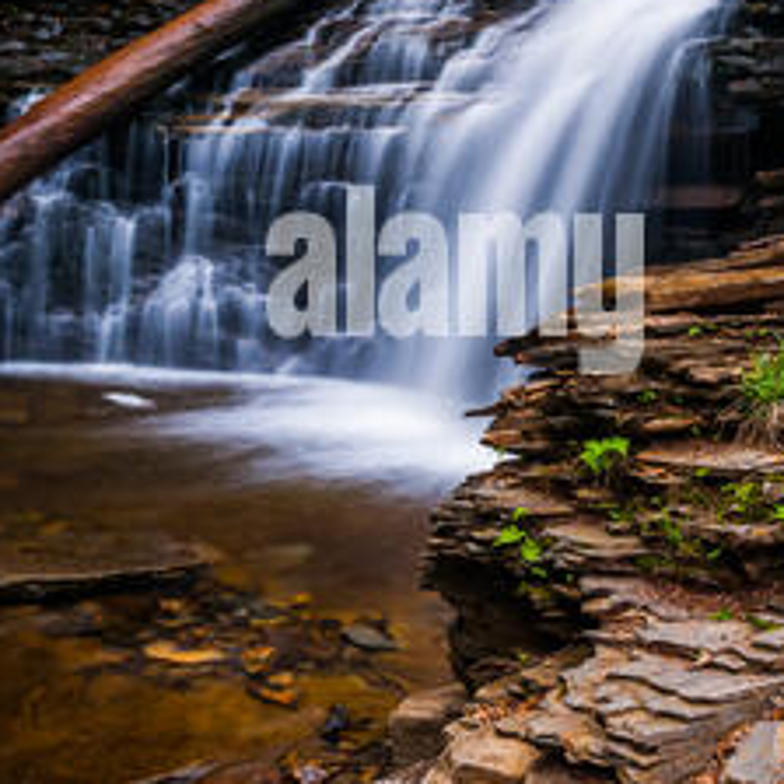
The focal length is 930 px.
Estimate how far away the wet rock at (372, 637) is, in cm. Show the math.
Opposite edges: (342, 631), (396, 645)
Actual size ~ 23.8 cm
Apparent size = sqrt((396 - 342)**2 + (645 - 631)**2) = 56 px
Depth = focal length * actual size / apparent size = 930 * 23.8 / 56 = 395.2 cm
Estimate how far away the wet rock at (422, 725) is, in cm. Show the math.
Opposite edges: (455, 683), (401, 768)
Actual size ~ 30.2 cm
Apparent size = sqrt((455 - 401)**2 + (768 - 683)**2) = 101 px
Depth = focal length * actual size / apparent size = 930 * 30.2 / 101 = 278.1 cm
